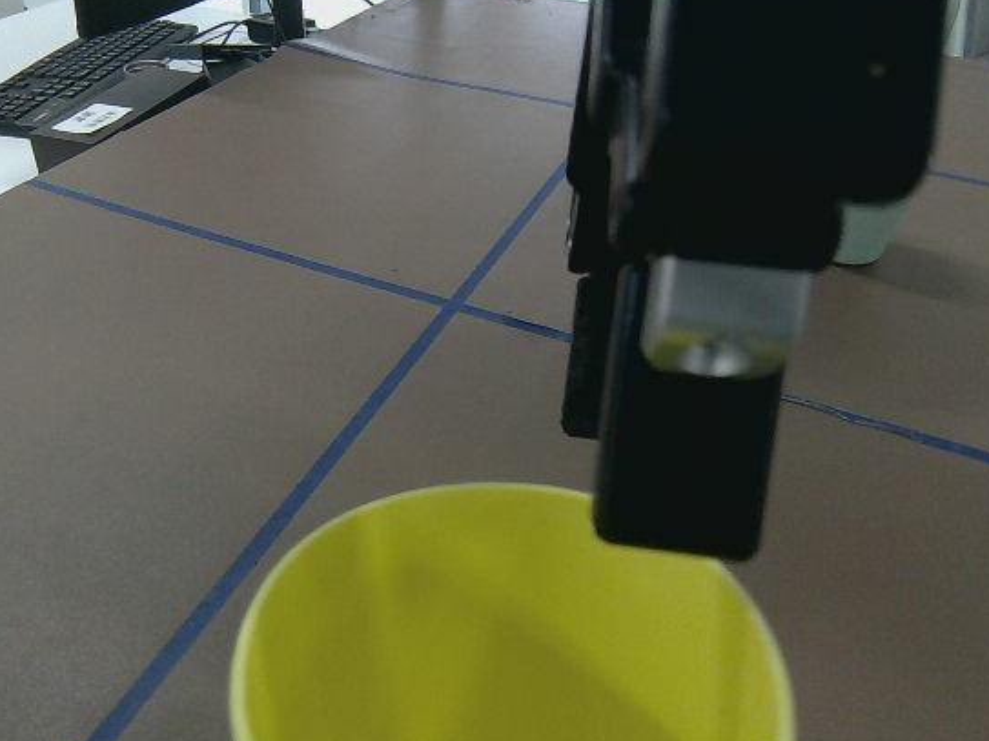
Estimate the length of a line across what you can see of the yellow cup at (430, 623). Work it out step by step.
True span ~ 7.2 cm
Edges: (243, 623), (765, 623)
Span in the image = 765 - 243 = 522 px
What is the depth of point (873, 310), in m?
0.60
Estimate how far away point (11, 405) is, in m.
0.49
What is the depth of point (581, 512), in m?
0.14
